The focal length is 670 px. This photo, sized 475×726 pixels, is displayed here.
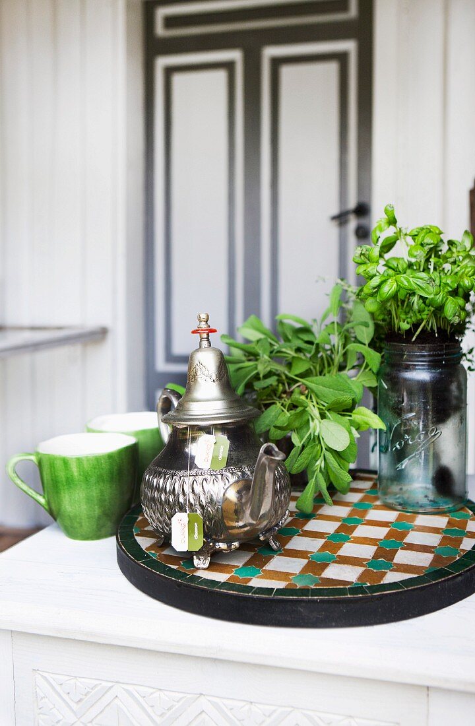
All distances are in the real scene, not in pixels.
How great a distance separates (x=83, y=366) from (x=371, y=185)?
125 centimetres

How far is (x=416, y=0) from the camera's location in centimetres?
218

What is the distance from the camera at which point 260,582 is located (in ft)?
2.32

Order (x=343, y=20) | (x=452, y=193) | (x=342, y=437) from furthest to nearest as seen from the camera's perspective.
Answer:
(x=343, y=20), (x=452, y=193), (x=342, y=437)

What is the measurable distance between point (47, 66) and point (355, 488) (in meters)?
2.10

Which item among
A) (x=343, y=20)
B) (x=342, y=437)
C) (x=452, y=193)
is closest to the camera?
(x=342, y=437)

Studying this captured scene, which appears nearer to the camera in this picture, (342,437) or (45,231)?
(342,437)

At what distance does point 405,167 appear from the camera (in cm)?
222

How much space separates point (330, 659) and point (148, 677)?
0.63ft

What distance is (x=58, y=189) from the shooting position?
2496 millimetres

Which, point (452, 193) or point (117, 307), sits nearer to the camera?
point (452, 193)

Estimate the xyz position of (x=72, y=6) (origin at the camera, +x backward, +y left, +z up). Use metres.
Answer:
(-2.45, 0.60, 1.30)

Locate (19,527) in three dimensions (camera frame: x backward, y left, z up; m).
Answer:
(-2.61, 0.85, -0.64)

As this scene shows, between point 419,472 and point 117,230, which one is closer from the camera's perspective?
point 419,472

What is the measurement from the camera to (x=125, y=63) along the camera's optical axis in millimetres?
2436

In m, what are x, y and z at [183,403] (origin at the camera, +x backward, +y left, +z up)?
(-0.81, 0.07, -0.05)

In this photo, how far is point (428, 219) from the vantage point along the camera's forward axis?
2137 mm

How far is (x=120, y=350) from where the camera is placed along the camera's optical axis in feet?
8.18

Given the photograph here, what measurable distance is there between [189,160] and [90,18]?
60 cm

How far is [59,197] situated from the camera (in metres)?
2.50

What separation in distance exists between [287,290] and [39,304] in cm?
94

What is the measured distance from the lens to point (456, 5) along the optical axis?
6.66 feet

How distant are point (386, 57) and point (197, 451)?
198 centimetres
